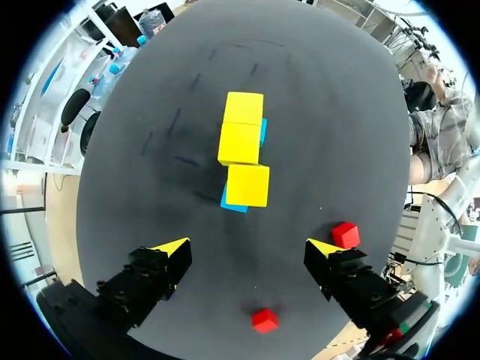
Teleop here, how wide is the yellow cube located at 247,180 so I can set the jaws? (Unit: centimetres)

Around 3.0 centimeters

What's the range from the camera to the yellow cube located at 247,180? (Unit: centimetres)

Around 11.3 centimeters

